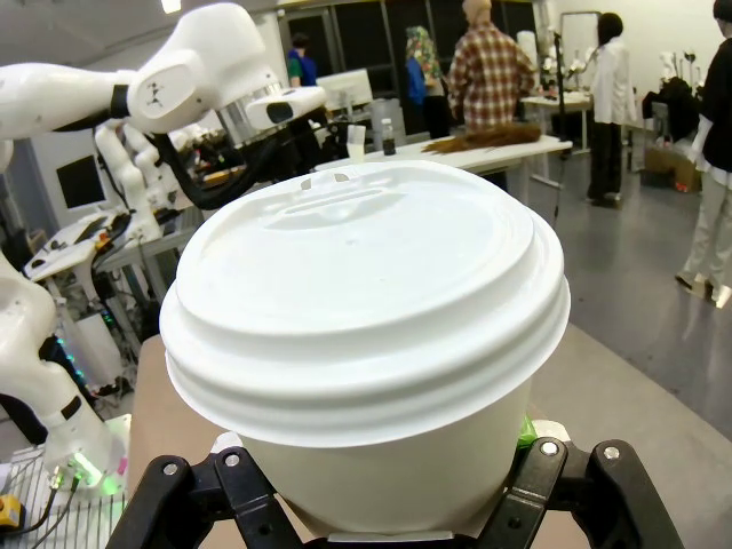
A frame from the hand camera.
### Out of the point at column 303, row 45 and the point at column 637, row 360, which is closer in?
The point at column 637, row 360.

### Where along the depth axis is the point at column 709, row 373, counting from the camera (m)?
About 1.46 m.

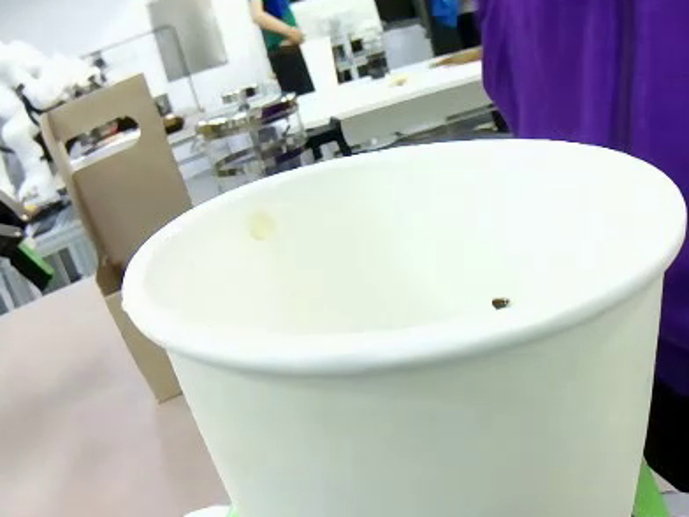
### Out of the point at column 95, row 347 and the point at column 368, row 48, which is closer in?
The point at column 95, row 347.

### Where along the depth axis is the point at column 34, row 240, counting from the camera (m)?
About 1.94 m.

